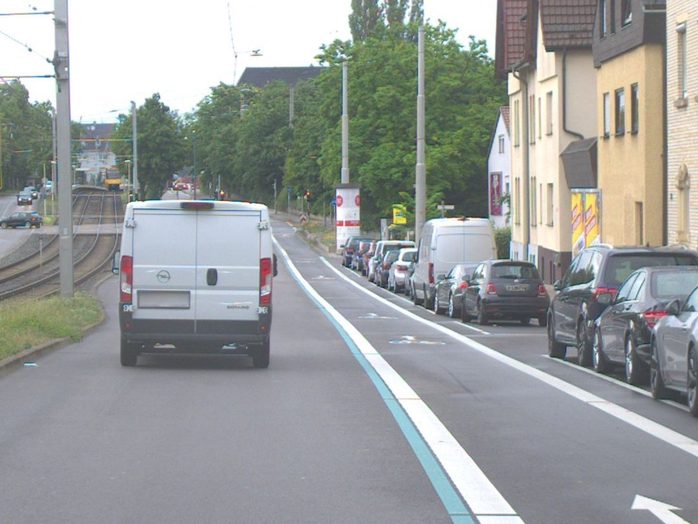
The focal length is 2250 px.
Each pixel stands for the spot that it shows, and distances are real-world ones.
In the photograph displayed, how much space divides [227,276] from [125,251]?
4.49 feet

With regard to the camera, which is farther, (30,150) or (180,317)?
(30,150)

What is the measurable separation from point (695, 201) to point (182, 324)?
26652 mm

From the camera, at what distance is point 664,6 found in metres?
57.3

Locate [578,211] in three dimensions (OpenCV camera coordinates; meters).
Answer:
(7.80, -1.70, 77.18)

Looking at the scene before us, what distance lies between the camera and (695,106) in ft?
176

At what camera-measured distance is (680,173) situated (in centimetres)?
5779

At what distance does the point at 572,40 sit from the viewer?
251 ft

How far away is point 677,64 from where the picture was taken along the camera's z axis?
2272 inches

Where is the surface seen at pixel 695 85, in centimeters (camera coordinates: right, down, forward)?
(809, -409, 5309)

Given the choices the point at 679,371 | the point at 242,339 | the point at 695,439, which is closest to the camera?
the point at 695,439

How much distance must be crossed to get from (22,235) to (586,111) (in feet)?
147

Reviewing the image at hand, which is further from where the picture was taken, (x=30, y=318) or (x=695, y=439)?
(x=30, y=318)

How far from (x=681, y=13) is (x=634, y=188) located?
312 inches

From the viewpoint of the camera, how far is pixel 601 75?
252ft

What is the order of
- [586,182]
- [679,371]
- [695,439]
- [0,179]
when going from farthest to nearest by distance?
[586,182]
[0,179]
[679,371]
[695,439]

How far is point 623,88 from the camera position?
65.9 meters

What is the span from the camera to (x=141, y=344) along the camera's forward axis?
96.1ft

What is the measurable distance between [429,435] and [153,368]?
33.9 ft

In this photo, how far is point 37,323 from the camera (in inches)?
1417

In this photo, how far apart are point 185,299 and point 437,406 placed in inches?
276

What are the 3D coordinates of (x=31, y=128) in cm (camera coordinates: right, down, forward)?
(-487, -203, 3435)

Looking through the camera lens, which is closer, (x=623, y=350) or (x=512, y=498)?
(x=512, y=498)
